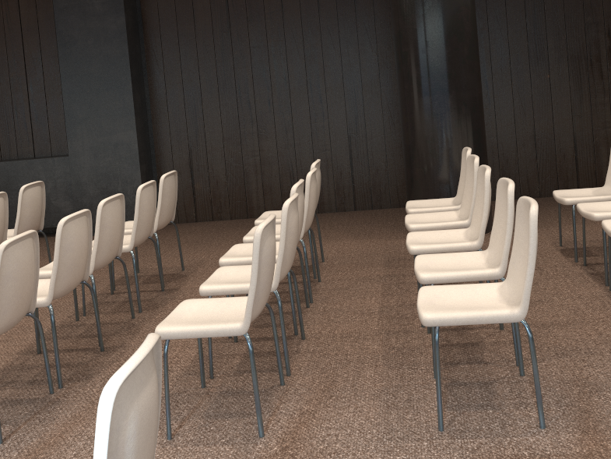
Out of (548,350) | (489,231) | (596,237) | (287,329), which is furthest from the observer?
(489,231)

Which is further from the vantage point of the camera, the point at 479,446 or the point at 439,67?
the point at 439,67

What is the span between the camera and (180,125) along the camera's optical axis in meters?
8.15

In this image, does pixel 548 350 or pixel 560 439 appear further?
pixel 548 350

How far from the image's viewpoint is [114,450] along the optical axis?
61.2 inches

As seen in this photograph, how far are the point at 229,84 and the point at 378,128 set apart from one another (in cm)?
185

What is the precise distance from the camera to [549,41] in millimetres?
7459

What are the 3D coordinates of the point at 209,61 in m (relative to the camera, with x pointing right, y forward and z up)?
(-1.15, 7.96, 1.99)

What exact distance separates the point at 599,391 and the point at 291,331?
5.97 ft

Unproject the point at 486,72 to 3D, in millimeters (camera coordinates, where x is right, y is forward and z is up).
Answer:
(2075, 7616, 1789)

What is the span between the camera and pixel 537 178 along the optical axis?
7.80 metres

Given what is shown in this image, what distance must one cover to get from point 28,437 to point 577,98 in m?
6.53

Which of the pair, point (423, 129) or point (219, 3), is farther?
point (219, 3)

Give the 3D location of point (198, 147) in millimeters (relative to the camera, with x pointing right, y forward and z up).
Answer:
(-1294, 8193, 982)

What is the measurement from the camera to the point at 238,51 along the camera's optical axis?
7.89 m

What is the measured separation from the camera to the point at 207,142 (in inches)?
321

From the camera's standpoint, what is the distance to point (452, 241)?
426cm

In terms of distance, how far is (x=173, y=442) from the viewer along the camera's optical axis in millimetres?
3159

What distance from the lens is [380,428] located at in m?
3.08

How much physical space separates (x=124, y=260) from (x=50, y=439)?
11.5 ft

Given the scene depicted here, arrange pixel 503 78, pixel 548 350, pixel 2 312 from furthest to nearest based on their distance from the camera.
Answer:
pixel 503 78, pixel 548 350, pixel 2 312

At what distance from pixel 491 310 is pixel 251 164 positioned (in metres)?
5.51

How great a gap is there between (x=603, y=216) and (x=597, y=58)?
3.68 metres
